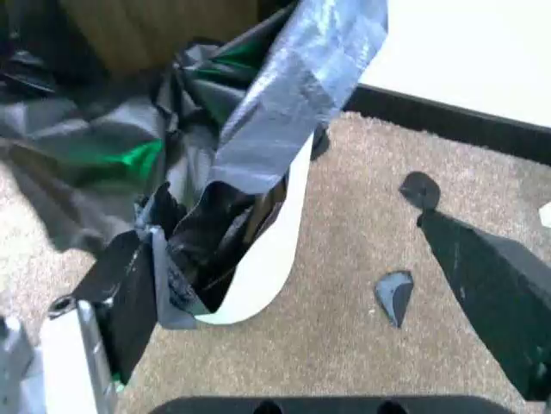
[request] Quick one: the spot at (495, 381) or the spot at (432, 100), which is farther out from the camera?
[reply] The spot at (432, 100)
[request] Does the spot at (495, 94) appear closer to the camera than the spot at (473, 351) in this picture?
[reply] No
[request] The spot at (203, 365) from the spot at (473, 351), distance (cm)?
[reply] 34.5 centimeters
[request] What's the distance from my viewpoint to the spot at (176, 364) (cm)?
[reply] 35.4 centimeters
